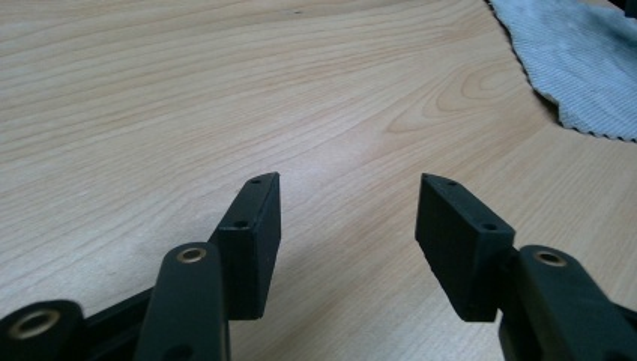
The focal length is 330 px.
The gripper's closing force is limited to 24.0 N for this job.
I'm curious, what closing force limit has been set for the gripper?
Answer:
The closing force limit is 24.0 N.
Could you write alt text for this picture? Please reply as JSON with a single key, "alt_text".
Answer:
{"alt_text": "Open black gripper jaws above a light wood-grain surface, with a blue-grey cloth in the upper right corner"}
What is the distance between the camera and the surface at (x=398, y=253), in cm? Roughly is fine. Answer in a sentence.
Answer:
From the lens, the surface at (x=398, y=253) is about 14 cm away.
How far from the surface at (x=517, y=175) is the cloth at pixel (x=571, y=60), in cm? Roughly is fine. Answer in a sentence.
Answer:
Measured point to point, the cloth at pixel (x=571, y=60) and the surface at (x=517, y=175) are 18 cm apart.
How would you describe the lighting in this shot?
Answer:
Soft and fairly even, slightly dim
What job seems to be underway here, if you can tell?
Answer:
Unclear, possibly handling a cloth
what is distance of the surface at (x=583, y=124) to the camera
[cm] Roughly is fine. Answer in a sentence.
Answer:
From the look of it, the surface at (x=583, y=124) is 24 cm from the camera.
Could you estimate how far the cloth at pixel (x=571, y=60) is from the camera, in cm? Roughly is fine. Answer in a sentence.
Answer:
The estimated depth of the cloth at pixel (x=571, y=60) from the camera is 29 cm.
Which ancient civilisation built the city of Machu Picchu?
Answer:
The Inca
